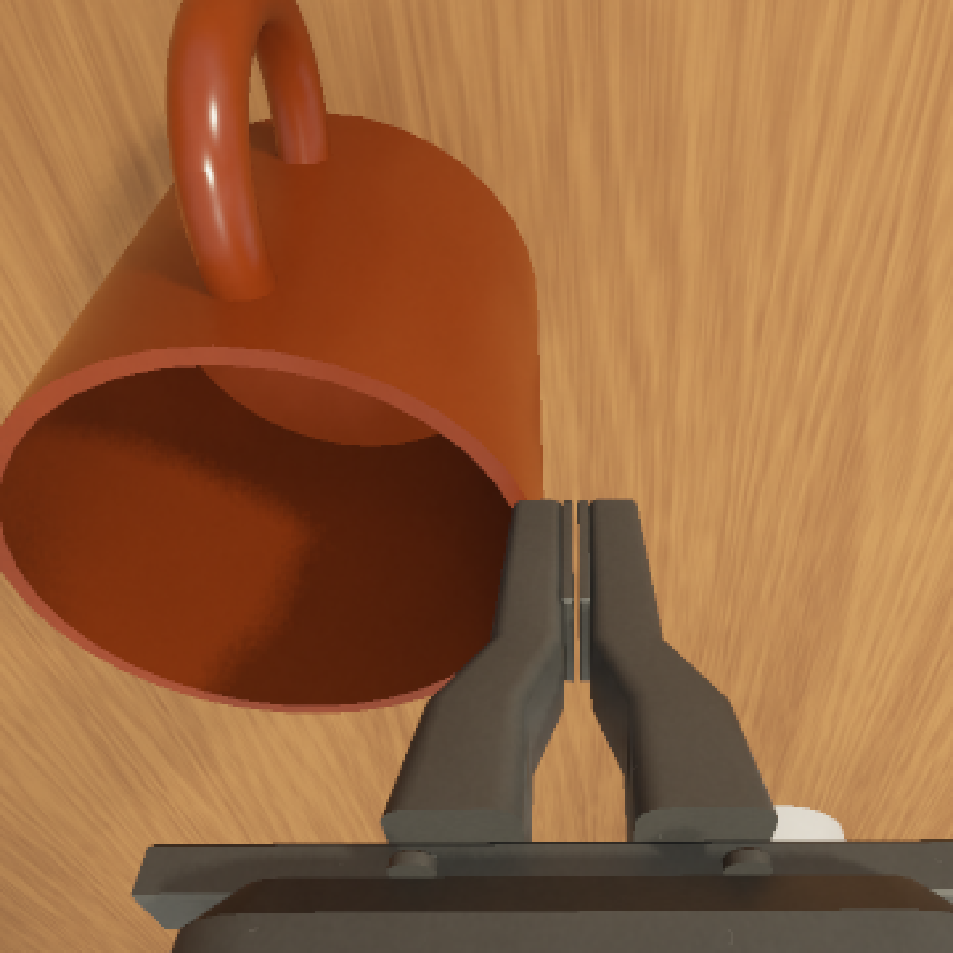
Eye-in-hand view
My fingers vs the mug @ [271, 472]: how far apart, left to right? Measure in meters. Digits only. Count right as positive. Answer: -0.08
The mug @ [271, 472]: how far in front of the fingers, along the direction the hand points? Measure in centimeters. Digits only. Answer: 7
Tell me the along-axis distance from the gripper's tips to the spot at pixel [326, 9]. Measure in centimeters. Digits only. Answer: 9
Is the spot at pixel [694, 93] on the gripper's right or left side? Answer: right
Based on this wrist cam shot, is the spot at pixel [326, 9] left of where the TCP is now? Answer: yes
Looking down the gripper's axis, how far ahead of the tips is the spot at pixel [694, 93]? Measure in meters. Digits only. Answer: 0.09
